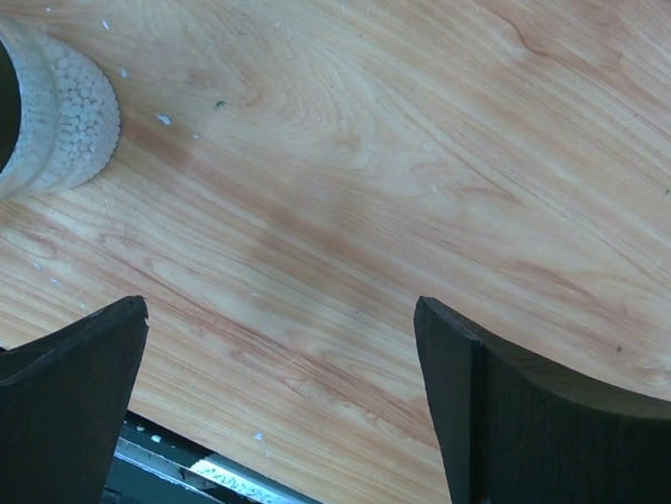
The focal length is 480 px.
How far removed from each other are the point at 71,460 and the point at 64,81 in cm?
12.7

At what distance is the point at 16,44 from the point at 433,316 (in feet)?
0.45

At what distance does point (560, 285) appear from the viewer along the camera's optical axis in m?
0.25

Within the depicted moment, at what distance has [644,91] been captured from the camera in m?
0.23

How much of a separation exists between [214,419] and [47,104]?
0.17 m

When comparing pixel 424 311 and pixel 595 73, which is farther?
pixel 595 73

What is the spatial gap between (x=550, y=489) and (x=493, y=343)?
1.44 inches

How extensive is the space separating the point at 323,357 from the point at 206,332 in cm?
5.9

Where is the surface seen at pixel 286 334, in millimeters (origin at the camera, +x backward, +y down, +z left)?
(-239, 41, 25)

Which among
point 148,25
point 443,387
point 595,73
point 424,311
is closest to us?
point 443,387

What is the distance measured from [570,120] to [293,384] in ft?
0.60

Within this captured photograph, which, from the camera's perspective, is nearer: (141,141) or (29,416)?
(29,416)

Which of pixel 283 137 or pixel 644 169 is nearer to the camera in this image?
pixel 283 137

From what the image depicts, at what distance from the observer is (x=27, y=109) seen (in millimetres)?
127

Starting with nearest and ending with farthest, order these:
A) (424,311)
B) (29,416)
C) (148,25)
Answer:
(29,416)
(424,311)
(148,25)

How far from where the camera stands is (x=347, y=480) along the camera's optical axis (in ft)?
0.85

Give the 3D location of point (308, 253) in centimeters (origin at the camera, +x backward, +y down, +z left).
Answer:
(-23.2, 0.1, 1.3)

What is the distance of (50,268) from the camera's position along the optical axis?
220 mm

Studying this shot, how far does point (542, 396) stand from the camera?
7.7 cm

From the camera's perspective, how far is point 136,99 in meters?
0.21

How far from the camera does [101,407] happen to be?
11.4cm

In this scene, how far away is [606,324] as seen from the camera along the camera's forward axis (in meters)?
0.26

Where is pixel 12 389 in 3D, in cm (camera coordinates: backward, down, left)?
(-7.8, 2.3, 5.5)
